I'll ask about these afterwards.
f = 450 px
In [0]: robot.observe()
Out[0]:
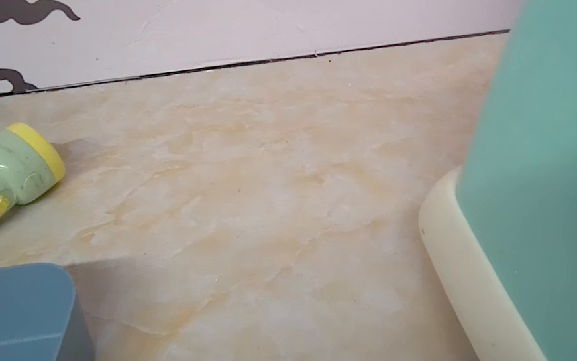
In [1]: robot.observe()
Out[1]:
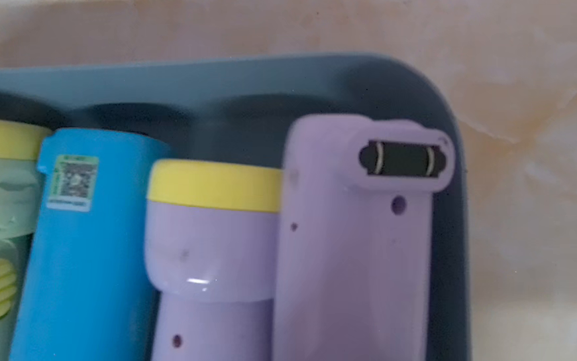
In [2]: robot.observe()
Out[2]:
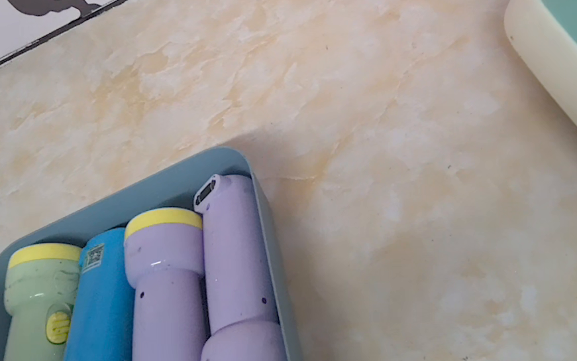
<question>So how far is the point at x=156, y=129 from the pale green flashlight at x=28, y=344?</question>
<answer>6.5 inches</answer>
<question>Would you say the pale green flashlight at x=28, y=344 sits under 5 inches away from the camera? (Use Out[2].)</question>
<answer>no</answer>
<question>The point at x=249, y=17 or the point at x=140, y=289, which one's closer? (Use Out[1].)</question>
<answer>the point at x=140, y=289</answer>
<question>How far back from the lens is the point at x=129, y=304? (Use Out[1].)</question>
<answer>5.1 inches</answer>
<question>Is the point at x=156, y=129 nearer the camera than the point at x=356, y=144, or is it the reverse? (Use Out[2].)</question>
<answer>the point at x=356, y=144</answer>
